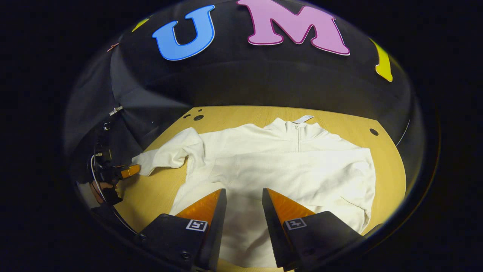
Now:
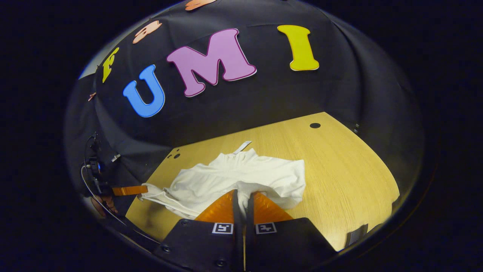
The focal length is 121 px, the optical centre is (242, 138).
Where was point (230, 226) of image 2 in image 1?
on the gripper
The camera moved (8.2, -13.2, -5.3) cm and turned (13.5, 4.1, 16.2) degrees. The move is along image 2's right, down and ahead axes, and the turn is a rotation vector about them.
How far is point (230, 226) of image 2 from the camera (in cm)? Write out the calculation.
In image 1: it moves with the camera, so can't triangulate
Depth ≈ 6.3 cm
